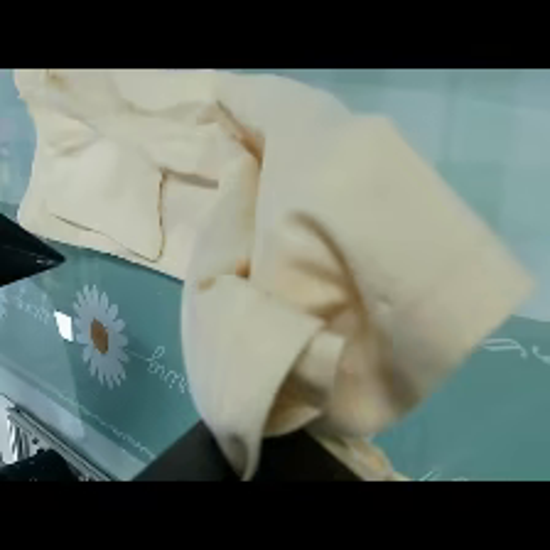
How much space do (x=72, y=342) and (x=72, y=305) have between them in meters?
0.050

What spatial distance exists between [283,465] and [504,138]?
0.747 feet

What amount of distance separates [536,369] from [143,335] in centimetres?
37.0

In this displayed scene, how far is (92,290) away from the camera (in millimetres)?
624

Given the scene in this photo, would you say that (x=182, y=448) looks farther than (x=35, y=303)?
No

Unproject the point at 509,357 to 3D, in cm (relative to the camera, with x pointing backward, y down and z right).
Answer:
(-31.0, 2.7, 14.8)

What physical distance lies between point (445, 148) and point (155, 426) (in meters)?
0.405

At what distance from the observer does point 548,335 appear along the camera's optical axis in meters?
0.292

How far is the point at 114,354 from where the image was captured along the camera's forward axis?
62.0 centimetres

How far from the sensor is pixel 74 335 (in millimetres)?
677

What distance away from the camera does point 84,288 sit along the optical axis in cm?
63.4

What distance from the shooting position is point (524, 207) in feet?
0.941

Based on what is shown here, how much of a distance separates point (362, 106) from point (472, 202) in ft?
0.292

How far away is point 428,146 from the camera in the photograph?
31.5 centimetres

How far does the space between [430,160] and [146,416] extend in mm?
402

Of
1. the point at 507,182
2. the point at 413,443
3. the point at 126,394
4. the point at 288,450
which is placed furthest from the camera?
the point at 126,394

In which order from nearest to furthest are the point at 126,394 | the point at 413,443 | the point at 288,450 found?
the point at 288,450 < the point at 413,443 < the point at 126,394

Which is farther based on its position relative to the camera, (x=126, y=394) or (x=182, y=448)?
(x=126, y=394)

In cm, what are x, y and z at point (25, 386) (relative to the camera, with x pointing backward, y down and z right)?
(-82.4, 11.6, -31.1)

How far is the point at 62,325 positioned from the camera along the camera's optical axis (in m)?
0.695

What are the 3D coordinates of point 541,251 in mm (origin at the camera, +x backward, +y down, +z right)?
(-286, -28, 153)

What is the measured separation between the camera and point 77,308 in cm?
65.8

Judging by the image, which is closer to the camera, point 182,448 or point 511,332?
point 182,448
